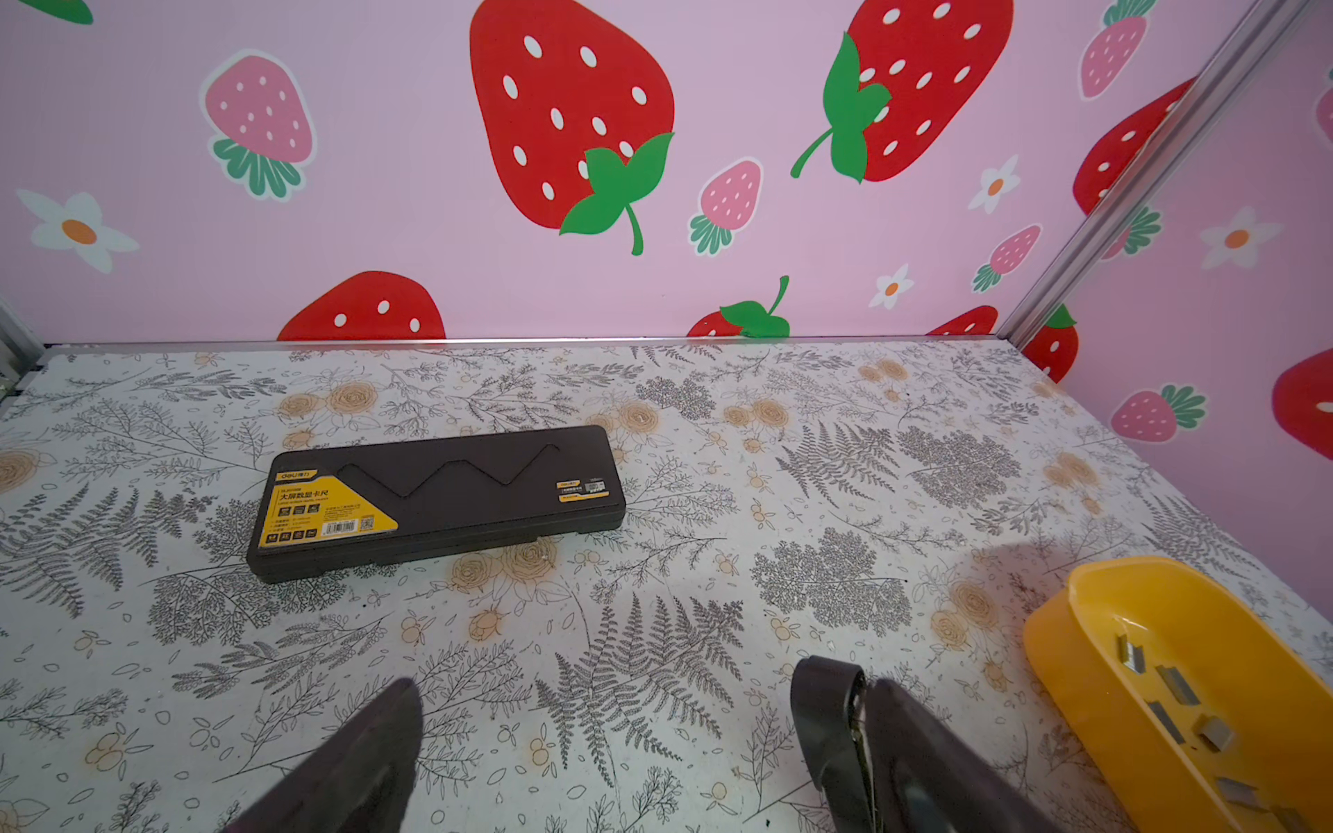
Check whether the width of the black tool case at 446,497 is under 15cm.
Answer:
yes
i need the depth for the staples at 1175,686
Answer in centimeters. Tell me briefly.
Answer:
The staples at 1175,686 sits about 37cm away.
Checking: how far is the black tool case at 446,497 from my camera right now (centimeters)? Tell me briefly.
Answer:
34cm from the camera.
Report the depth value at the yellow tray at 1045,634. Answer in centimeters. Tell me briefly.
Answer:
Depth: 34cm.
